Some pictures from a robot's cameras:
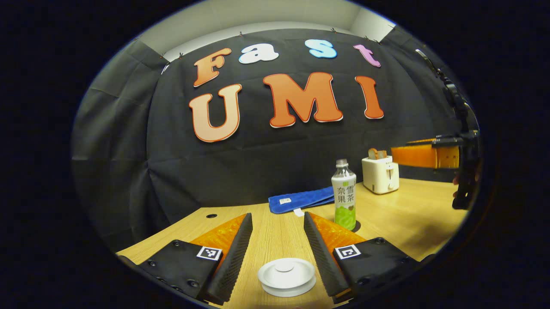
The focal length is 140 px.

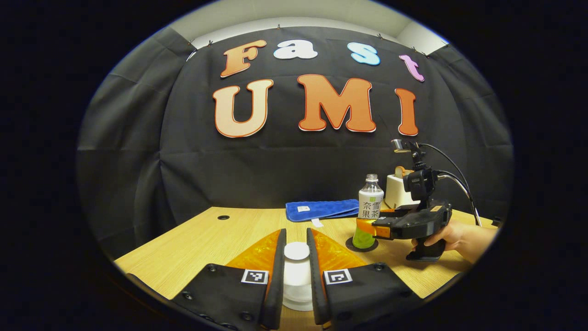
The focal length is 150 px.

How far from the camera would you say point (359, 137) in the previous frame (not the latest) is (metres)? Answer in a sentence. The depth is 0.610 m.
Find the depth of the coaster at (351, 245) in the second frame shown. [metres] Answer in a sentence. That's 0.336 m.
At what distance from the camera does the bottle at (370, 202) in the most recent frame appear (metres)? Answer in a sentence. The camera is 0.286 m from the bottle at (370, 202) in the most recent frame.
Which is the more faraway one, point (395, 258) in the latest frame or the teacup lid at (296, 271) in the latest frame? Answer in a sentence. My answer is point (395, 258) in the latest frame.
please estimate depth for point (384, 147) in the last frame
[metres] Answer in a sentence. I'd estimate 0.612 m.
